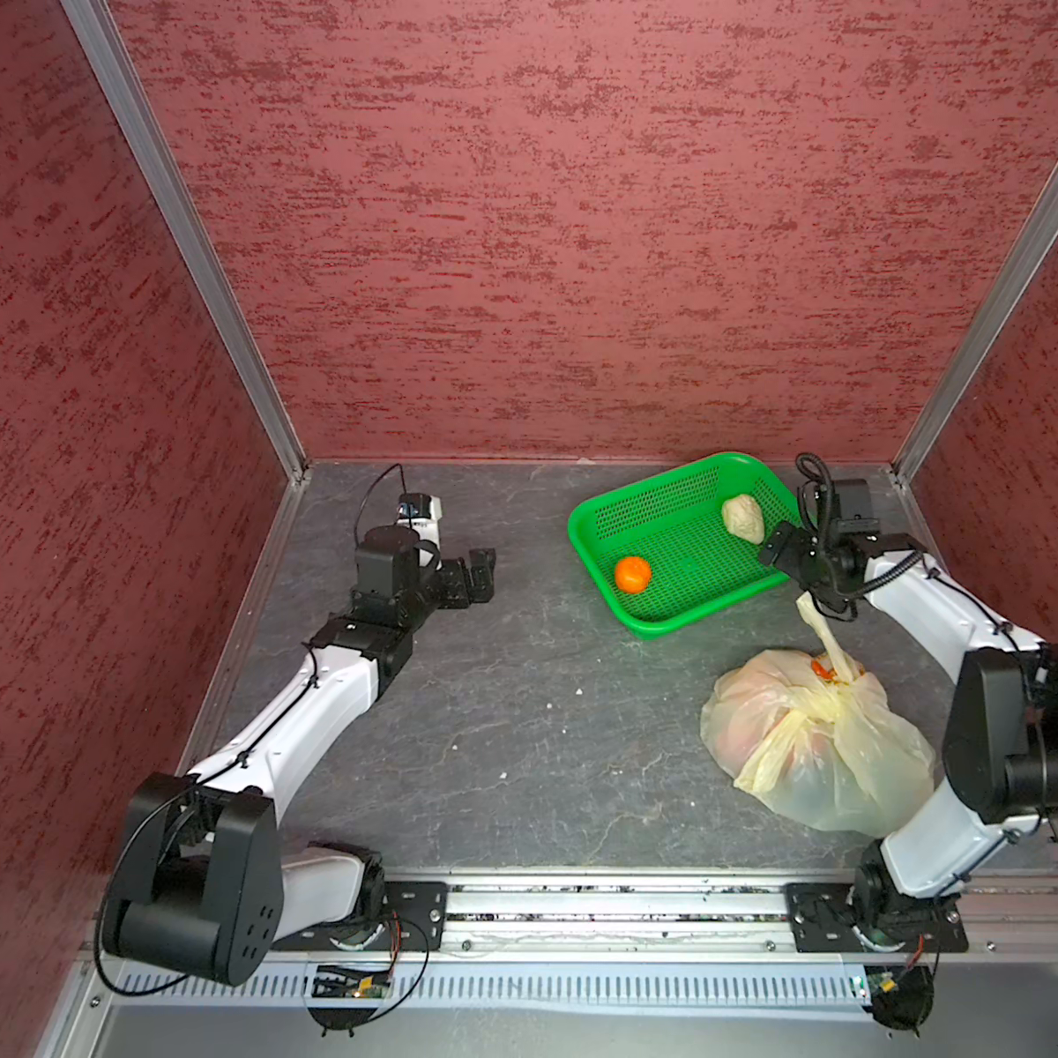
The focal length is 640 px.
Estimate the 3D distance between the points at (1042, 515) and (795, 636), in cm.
38.4
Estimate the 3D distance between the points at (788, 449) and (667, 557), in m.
0.360
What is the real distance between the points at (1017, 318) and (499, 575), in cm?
91.0
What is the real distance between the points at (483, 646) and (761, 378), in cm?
66.0
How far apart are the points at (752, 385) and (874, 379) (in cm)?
21.3
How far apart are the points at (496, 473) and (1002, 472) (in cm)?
85.8
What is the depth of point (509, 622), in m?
1.021
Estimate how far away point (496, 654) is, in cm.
98.0
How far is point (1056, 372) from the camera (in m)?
0.901
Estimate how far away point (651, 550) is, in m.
1.105
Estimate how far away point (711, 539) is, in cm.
111.9
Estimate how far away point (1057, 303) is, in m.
0.903
